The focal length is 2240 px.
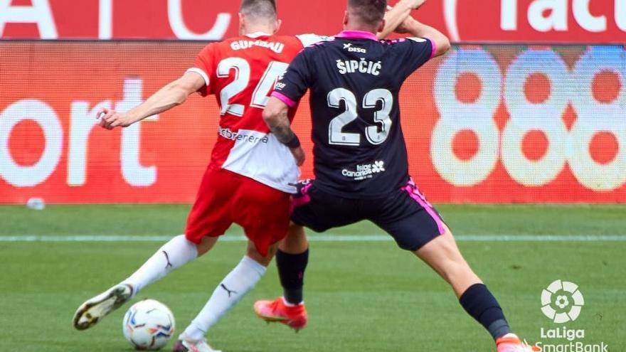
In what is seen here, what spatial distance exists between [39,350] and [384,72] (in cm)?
268

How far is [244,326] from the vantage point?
14672 mm

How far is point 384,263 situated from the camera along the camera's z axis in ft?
64.5

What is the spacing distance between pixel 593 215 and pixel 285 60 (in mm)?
13394

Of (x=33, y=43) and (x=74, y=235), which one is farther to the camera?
(x=33, y=43)

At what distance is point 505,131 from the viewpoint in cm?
2655

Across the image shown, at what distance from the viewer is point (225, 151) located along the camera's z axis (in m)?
12.6

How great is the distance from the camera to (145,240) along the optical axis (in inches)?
863

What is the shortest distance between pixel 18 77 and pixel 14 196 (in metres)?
1.57

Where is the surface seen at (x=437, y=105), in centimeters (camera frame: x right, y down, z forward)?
(149, -85, 2689)

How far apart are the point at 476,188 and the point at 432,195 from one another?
20.9 inches

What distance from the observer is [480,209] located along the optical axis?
26375 millimetres

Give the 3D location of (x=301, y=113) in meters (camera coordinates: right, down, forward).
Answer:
(-0.13, -0.74, 26.31)

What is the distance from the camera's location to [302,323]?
13523 millimetres

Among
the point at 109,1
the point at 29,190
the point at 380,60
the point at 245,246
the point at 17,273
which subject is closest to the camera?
the point at 380,60

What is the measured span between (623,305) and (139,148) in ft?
36.2

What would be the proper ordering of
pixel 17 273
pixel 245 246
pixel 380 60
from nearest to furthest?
pixel 380 60
pixel 17 273
pixel 245 246

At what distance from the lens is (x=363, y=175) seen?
11562mm

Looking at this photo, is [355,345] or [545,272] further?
[545,272]

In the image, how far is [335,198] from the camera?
38.2ft

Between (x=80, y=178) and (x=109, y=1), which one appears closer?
(x=80, y=178)

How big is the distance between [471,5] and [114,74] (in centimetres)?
1222

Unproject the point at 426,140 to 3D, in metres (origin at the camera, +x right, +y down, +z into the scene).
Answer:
(1.35, -0.42, 26.58)
